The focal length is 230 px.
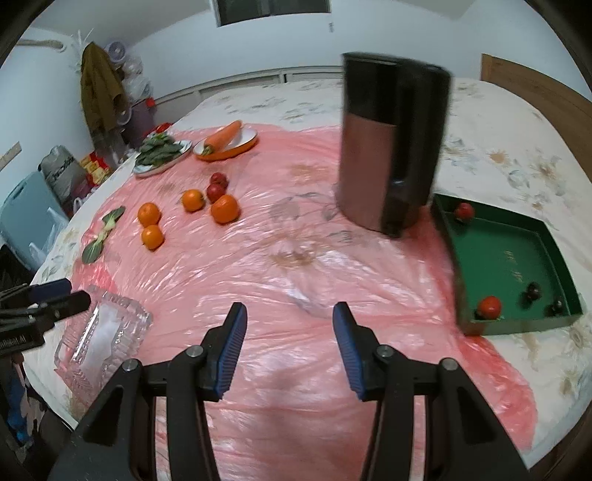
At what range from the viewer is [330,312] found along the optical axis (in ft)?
0.722

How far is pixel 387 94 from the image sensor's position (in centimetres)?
18.1

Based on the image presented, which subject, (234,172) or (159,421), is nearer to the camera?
(159,421)

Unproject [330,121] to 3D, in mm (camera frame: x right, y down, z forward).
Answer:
(118, -369, 583)

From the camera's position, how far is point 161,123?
5.994 feet

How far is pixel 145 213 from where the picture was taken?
342 mm

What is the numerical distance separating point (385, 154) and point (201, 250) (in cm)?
26.3

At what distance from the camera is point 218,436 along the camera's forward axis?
0.135m

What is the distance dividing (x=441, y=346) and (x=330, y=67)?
6.691 ft

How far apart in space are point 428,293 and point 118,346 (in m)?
0.356

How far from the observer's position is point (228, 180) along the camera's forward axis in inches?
16.27

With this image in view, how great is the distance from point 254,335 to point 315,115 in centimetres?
67.9

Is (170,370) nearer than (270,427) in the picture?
Yes

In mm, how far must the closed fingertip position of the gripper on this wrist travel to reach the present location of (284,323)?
89

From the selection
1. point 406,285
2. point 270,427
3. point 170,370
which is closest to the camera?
point 170,370

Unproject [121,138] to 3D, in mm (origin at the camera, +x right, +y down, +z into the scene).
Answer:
(-1536, -1007, 1478)

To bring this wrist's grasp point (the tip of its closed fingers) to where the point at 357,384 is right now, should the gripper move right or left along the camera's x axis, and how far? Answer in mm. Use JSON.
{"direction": "right", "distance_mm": 23}

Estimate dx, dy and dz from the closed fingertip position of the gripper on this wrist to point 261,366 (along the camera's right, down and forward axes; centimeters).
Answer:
(-2.6, 6.6, 4.8)

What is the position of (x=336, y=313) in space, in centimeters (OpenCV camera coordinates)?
(2.4, 3.3, 11.1)

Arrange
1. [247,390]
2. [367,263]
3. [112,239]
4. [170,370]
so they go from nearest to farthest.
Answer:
[170,370]
[247,390]
[367,263]
[112,239]

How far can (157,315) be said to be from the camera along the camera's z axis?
9.04 inches

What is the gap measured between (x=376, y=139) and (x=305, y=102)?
0.726 metres

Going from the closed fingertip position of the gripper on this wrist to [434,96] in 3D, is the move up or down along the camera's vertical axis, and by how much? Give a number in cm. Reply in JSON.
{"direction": "up", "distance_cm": 15.9}

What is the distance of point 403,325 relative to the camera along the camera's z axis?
7.54 inches

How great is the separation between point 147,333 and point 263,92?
1.234 meters

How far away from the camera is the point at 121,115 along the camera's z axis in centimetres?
129.0

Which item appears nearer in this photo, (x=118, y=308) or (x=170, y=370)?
(x=170, y=370)
